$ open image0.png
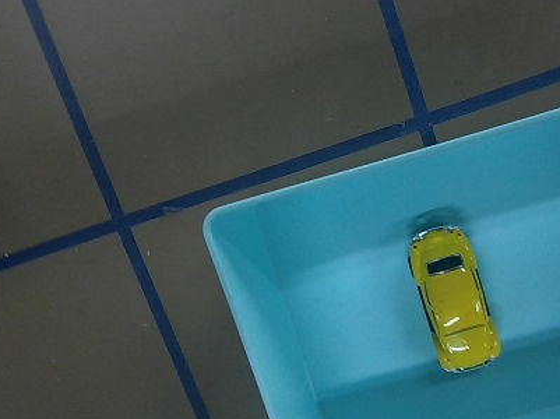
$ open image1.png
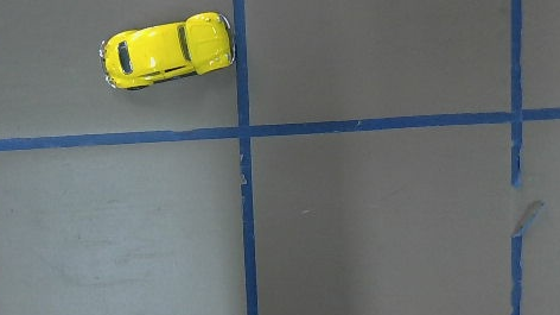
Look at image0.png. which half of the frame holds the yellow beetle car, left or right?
right
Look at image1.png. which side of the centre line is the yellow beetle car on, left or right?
left
